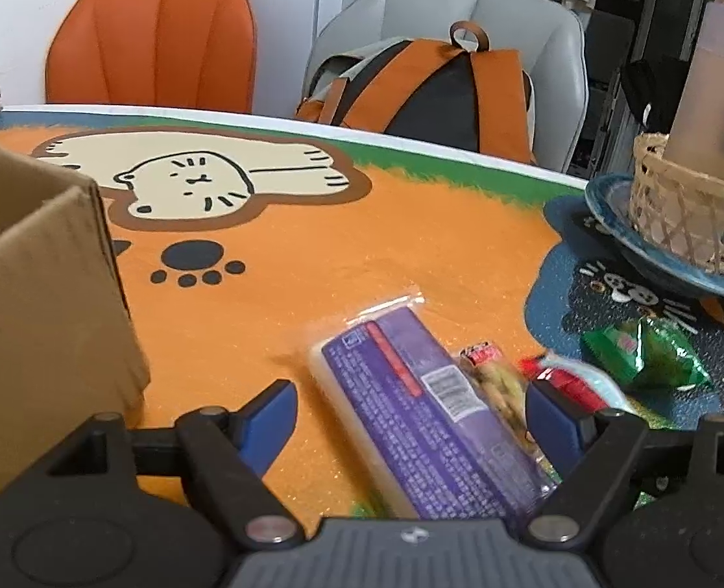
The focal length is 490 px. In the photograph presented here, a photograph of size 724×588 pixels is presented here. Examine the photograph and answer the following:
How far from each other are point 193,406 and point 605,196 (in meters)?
0.299

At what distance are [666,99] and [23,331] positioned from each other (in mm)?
1764

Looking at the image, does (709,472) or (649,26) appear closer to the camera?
(709,472)

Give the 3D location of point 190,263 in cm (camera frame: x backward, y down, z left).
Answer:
(-26.2, -1.6, 9.8)

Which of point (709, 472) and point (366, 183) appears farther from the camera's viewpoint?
point (366, 183)

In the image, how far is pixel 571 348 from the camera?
0.229m

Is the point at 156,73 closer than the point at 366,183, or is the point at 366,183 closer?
the point at 366,183

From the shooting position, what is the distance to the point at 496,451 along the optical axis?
146 mm

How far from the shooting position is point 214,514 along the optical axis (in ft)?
0.229

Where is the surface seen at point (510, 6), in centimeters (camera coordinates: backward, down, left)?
(-67.6, -48.0, -23.9)

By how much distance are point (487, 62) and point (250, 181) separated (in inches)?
18.15

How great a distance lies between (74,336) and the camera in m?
0.121

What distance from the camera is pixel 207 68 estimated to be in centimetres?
89.7

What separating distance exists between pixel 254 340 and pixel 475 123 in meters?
0.506

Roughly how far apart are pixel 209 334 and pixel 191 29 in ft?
3.010

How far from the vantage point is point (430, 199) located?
13.53 inches

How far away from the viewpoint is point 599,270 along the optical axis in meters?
0.288

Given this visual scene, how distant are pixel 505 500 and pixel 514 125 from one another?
57.0cm

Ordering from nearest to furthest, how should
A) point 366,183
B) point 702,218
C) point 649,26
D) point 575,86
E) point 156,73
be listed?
point 702,218, point 366,183, point 575,86, point 156,73, point 649,26

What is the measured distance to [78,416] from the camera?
0.126 m

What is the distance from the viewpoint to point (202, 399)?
19.1cm

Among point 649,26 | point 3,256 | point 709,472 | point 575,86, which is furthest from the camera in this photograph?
point 649,26

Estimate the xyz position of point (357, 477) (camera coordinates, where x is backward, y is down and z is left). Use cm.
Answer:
(-16.9, 6.7, 0.3)
